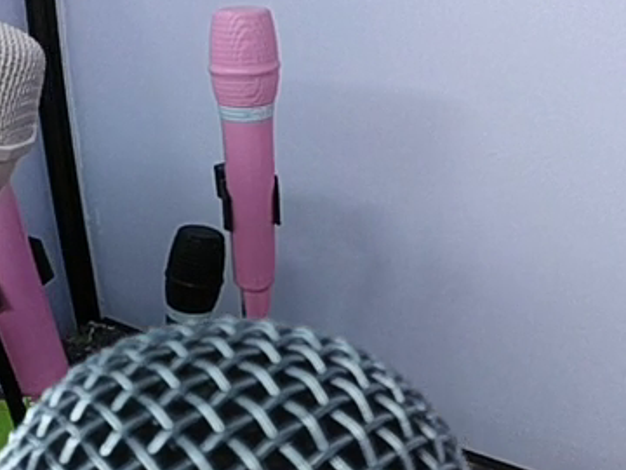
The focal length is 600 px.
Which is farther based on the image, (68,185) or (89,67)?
(68,185)

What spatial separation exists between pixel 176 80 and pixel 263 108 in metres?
0.319

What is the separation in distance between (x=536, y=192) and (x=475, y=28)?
149 mm

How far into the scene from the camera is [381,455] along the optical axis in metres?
0.059

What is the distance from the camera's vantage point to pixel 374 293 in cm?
62.2

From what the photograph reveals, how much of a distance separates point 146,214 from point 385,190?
33.2 cm

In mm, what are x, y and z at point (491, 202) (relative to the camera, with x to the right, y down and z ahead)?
(162, -31, 529)

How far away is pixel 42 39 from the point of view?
694 mm

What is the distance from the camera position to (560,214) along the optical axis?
499 millimetres

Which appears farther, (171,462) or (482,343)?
(482,343)

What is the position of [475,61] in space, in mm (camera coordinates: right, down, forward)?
(142, -149, 490)

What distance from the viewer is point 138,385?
0.193 ft

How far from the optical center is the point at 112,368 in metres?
0.061

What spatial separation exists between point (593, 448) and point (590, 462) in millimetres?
19

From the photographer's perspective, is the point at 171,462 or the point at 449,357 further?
the point at 449,357

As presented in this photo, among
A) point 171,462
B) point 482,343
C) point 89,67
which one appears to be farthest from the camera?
point 89,67

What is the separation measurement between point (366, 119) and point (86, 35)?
1.260 ft

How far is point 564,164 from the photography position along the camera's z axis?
0.484m

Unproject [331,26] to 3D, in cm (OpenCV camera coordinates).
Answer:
(2.1, -19.6, 54.2)

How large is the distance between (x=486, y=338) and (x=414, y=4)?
32.2 centimetres

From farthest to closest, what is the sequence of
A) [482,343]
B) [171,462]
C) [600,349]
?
1. [482,343]
2. [600,349]
3. [171,462]

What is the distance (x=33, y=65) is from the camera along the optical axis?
16.8cm

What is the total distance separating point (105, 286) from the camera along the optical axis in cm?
84.6
